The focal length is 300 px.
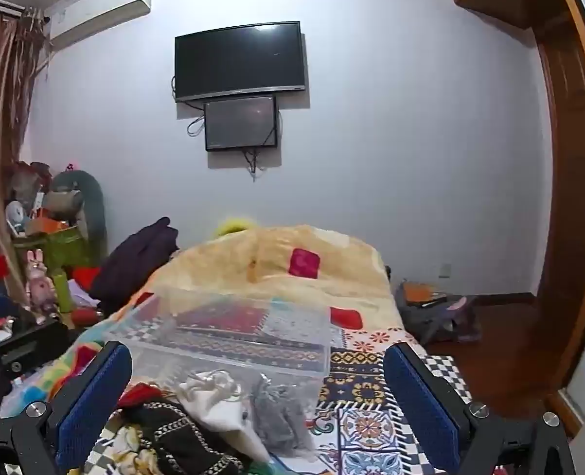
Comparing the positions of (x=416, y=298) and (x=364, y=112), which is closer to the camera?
(x=416, y=298)

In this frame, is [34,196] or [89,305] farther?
[34,196]

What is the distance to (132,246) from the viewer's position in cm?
98.2

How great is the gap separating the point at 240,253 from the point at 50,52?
2347mm

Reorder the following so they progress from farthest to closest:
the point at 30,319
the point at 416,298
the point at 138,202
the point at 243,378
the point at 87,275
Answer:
the point at 138,202 > the point at 416,298 > the point at 87,275 > the point at 30,319 > the point at 243,378

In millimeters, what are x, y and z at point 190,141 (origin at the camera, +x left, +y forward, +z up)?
(581, 1627, 571)

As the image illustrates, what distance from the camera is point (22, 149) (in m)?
1.532

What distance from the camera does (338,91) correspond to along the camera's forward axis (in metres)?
1.543

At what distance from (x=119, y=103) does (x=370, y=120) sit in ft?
5.058

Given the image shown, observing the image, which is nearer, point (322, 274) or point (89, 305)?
point (322, 274)

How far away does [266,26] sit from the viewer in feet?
4.570

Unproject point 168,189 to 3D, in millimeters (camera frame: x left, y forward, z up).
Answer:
(738, 1690, 301)

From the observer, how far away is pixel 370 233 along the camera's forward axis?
1719mm

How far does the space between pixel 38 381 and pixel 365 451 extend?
682 millimetres

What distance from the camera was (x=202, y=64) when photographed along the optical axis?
1.451m

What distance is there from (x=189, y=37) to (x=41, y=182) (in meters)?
1.374

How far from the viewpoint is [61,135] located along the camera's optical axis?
1598mm

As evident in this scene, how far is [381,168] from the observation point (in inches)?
64.21

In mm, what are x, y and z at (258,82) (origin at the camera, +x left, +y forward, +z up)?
(161, 1472, 842)

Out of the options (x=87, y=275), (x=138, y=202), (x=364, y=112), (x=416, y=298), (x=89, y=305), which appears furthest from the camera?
(x=138, y=202)

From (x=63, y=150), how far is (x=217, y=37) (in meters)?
1.321

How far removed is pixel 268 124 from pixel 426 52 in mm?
1106

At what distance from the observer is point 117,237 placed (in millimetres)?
1761
